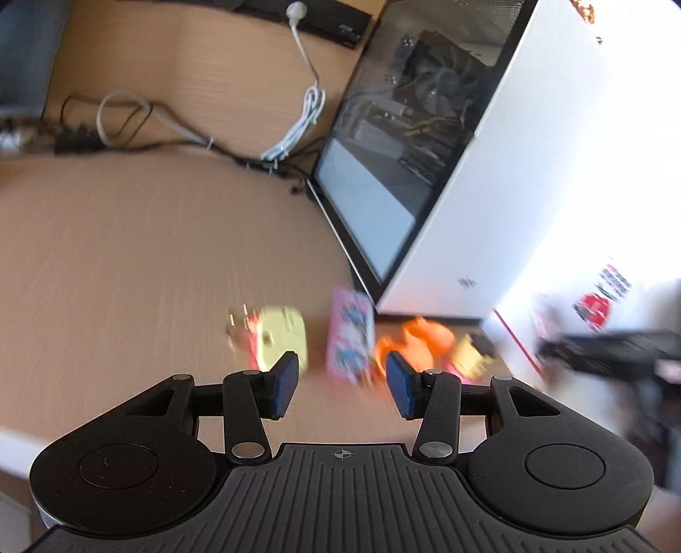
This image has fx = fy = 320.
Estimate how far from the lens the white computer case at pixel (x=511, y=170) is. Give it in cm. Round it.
The white computer case at pixel (x=511, y=170) sits about 29 centimetres away.
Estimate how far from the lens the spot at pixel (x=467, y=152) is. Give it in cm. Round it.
The spot at pixel (x=467, y=152) sits about 27 centimetres away.
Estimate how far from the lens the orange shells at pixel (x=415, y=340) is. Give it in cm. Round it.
The orange shells at pixel (x=415, y=340) sits about 32 centimetres away.
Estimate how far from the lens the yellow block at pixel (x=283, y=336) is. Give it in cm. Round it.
The yellow block at pixel (x=283, y=336) sits about 26 centimetres away.
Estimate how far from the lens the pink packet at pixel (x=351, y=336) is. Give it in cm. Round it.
The pink packet at pixel (x=351, y=336) sits about 30 centimetres away.
